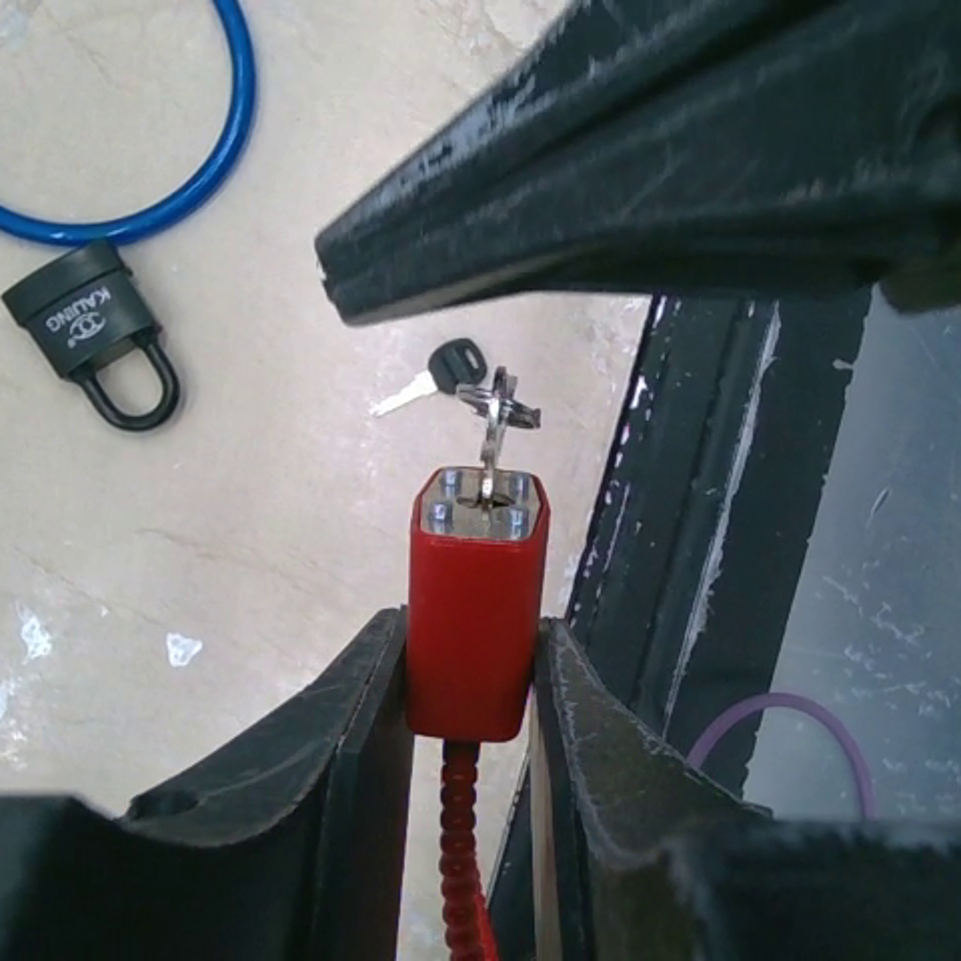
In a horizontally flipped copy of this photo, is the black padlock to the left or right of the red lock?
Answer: right
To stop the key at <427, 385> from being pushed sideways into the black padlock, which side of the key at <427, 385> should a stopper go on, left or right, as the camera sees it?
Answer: left
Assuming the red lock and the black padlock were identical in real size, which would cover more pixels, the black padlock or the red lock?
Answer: the red lock
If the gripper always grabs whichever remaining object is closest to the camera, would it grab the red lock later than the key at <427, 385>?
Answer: no
